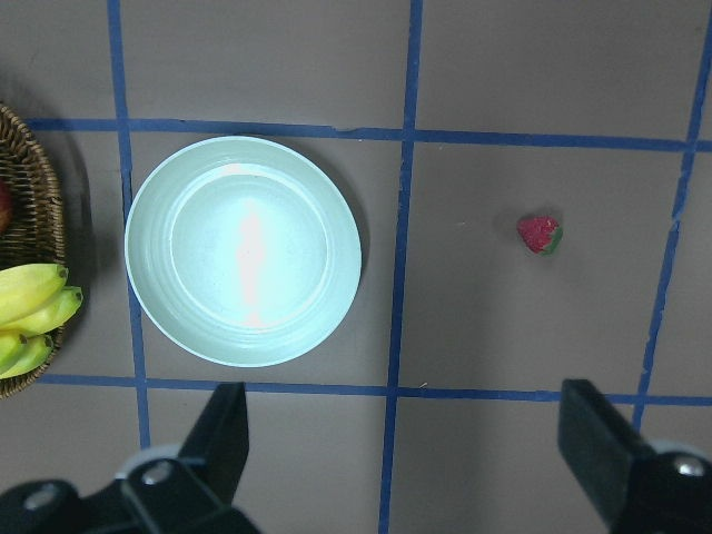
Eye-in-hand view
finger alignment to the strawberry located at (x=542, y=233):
12.8 centimetres right, 0.9 centimetres up
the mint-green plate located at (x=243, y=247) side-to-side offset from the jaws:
12.4 centimetres left
